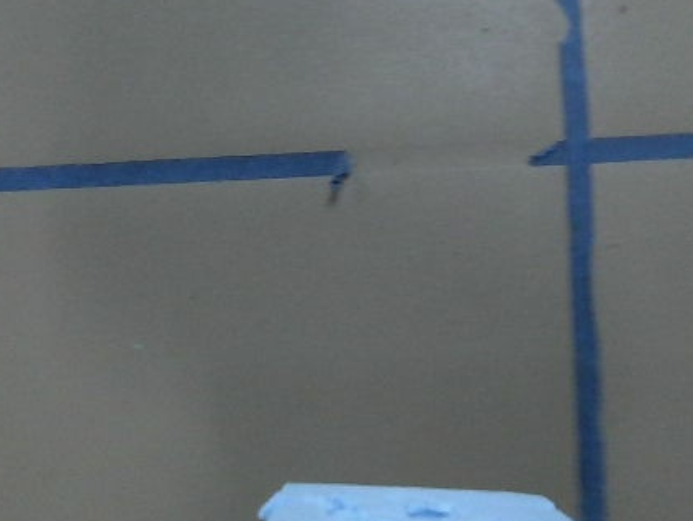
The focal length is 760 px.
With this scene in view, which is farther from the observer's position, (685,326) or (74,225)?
(74,225)

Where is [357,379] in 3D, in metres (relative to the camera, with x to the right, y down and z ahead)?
(0.004, 0.046, 0.293)

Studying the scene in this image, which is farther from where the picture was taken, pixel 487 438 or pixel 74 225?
pixel 74 225

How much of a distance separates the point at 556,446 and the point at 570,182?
10.2 centimetres

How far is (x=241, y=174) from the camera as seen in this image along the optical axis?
307 millimetres

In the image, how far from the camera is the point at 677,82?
11.82 inches

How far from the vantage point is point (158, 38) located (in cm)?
31.7

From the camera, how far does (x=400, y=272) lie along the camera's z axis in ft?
0.976

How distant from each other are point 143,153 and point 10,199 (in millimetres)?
58

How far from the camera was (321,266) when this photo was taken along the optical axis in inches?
11.79

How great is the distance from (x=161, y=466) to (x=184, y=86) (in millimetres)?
153

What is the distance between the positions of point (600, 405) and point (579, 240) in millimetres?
64

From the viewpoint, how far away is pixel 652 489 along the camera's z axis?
0.280m

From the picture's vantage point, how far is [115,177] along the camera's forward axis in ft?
1.016

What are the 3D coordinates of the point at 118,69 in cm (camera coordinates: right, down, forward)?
(-9.5, -7.9, 31.6)

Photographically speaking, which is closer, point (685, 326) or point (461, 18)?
point (685, 326)

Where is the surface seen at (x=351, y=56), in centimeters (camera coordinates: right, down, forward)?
(0.2, -8.3, 31.0)

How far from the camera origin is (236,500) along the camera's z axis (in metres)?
0.289

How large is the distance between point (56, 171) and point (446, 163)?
15.9 centimetres

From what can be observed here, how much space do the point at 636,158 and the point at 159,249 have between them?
0.192 metres

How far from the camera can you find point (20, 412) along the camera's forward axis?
11.78 inches
